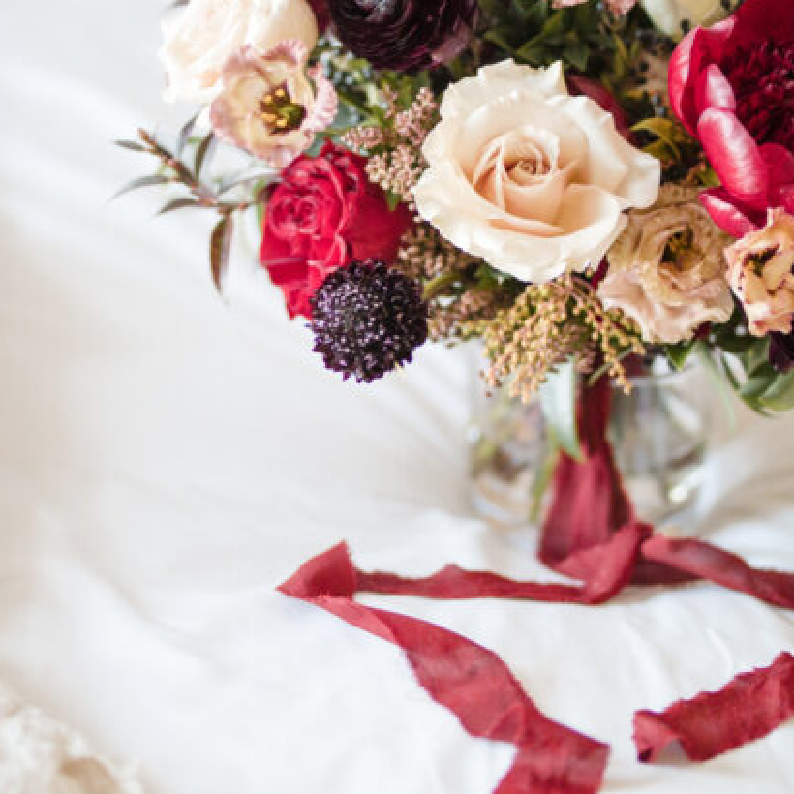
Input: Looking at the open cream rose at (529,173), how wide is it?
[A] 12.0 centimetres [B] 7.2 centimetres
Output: B
